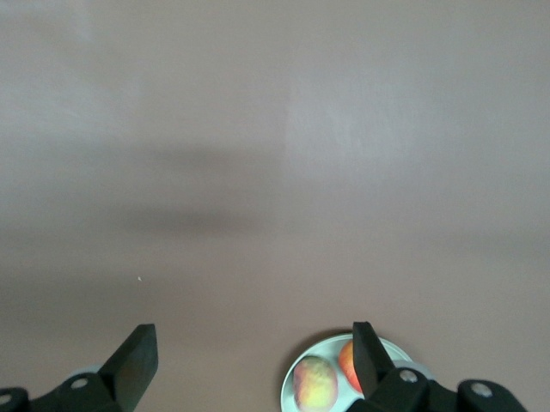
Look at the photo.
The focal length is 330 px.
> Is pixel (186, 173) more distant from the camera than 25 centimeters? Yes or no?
Yes
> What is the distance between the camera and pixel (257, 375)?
54.7 centimeters
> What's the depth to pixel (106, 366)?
11.5 centimeters
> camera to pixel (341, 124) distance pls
46.8 centimeters
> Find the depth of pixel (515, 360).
53.5 centimeters
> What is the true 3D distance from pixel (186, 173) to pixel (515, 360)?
60.1 centimeters
